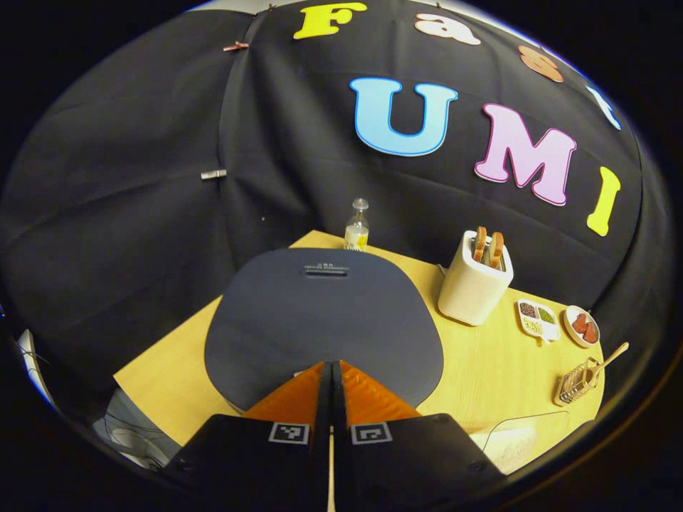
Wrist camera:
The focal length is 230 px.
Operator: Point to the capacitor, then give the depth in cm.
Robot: I can't see the capacitor here.
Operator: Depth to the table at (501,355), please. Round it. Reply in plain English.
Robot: That's 36 cm.
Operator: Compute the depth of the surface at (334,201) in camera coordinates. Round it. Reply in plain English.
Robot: I'd say 75 cm.
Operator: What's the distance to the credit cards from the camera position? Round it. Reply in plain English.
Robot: No credit cards in view, so I can't say.
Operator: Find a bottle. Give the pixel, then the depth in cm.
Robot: (357,227), 62 cm
